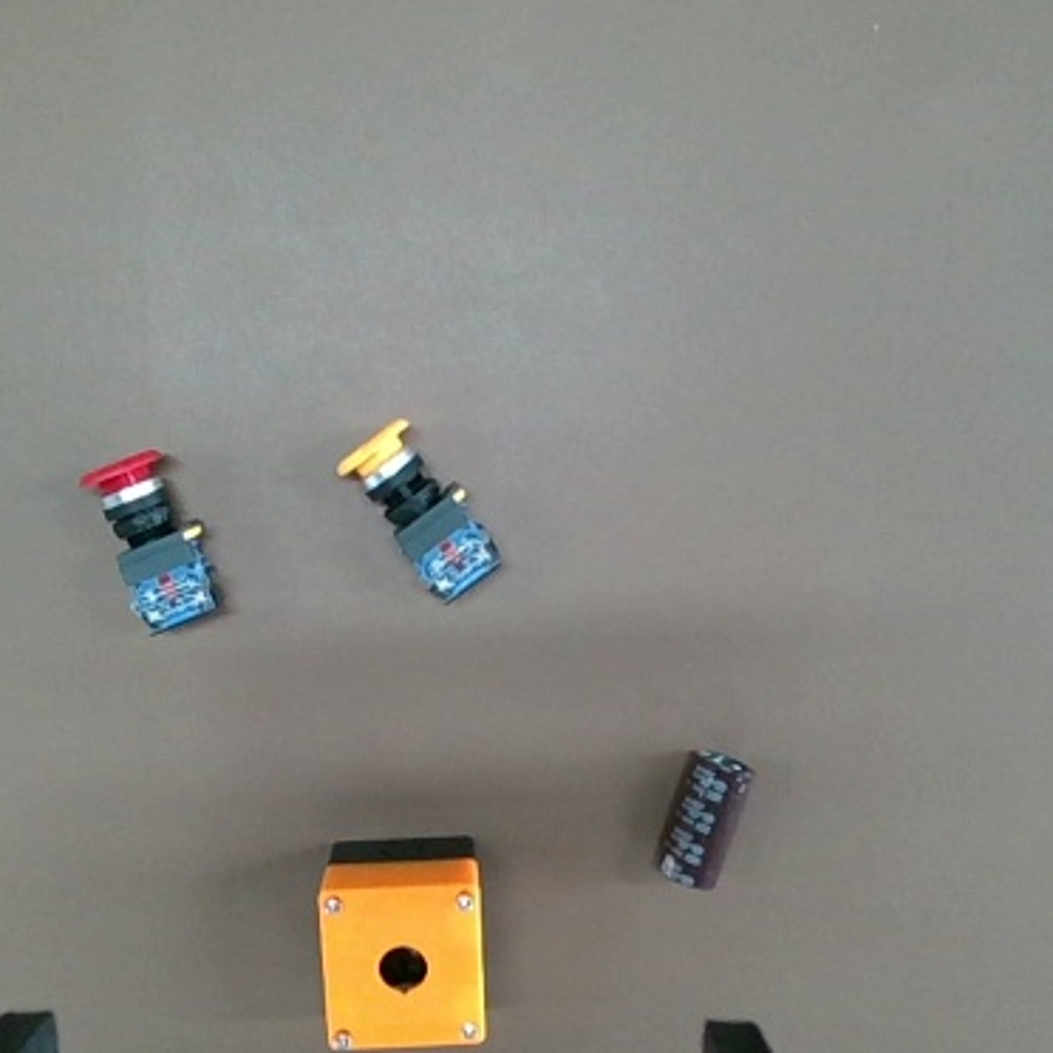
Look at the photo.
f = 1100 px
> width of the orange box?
71 millimetres.
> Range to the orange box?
489 millimetres.
